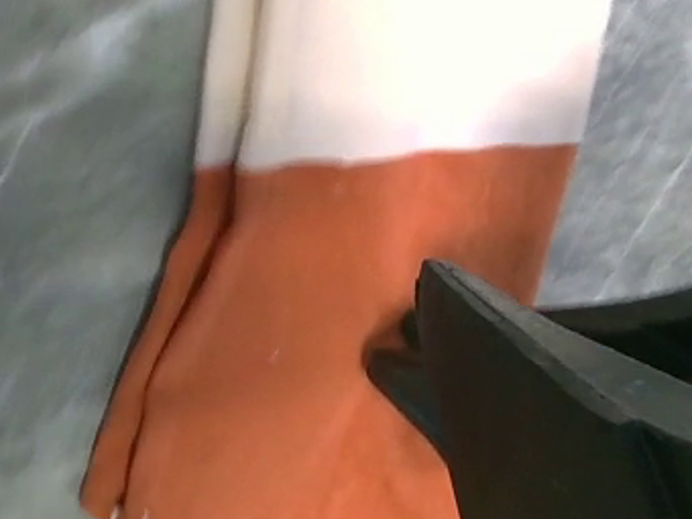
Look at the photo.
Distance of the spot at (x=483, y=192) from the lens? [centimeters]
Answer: Approx. 27.2 centimeters.
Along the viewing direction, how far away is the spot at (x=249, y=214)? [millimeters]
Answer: Approx. 208 millimeters.
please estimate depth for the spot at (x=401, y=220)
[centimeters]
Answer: Approx. 24.7 centimeters.
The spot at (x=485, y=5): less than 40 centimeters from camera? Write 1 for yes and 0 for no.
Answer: 1
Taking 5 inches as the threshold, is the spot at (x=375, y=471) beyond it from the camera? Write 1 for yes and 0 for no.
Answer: 1
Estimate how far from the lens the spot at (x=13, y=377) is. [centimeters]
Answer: Approx. 18.7 centimeters.
